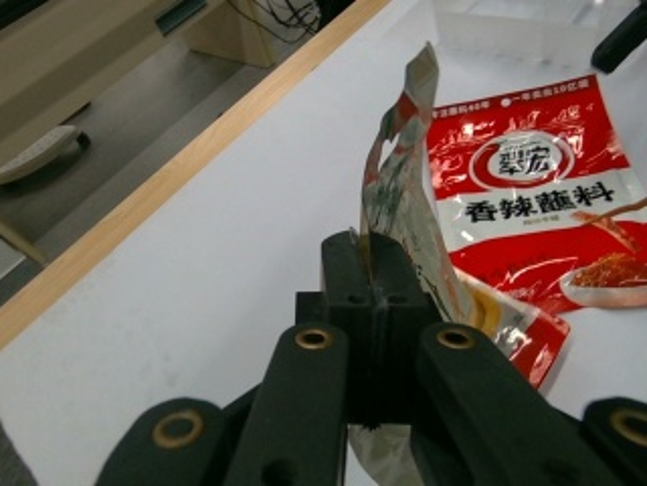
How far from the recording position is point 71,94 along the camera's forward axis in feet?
4.302

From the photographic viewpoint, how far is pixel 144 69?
82.51 inches

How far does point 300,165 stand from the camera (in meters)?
0.479

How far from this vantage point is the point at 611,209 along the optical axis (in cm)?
33.6

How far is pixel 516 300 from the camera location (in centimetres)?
31.3

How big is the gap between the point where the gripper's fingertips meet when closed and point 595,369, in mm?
254

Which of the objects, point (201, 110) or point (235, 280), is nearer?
point (235, 280)

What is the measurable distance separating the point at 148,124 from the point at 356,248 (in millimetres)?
1882

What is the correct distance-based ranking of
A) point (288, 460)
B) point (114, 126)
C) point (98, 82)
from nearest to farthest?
point (288, 460) < point (98, 82) < point (114, 126)

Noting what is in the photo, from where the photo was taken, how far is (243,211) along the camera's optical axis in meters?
0.457

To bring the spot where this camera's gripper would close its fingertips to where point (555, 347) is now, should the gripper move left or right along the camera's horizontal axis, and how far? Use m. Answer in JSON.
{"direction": "right", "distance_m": 0.141}

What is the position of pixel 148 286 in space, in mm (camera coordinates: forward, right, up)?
(425, -172, -43)

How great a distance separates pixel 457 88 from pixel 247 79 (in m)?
1.474

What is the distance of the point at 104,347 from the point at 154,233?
5.16 inches

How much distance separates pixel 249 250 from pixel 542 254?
9.91 inches

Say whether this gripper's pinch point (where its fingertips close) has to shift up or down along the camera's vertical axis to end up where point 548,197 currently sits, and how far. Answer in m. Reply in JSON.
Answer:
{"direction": "up", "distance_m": 0.045}

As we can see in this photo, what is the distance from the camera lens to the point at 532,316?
29.8 centimetres

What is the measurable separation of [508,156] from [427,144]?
74 millimetres

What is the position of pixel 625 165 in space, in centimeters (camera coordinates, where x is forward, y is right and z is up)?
(36.5, 24.9, 6.4)

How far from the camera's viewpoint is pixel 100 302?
0.429m

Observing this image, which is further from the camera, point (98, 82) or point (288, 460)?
point (98, 82)

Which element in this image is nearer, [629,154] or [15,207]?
[629,154]

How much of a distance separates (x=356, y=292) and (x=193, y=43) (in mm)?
2249

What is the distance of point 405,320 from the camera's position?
8.1cm

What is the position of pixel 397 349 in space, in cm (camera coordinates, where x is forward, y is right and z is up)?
(8.2, 1.4, -2.0)

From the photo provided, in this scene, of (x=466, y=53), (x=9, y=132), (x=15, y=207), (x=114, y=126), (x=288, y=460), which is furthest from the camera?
(x=114, y=126)

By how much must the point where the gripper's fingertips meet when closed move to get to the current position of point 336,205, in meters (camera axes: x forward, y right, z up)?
(0.316, 0.006, 0.044)
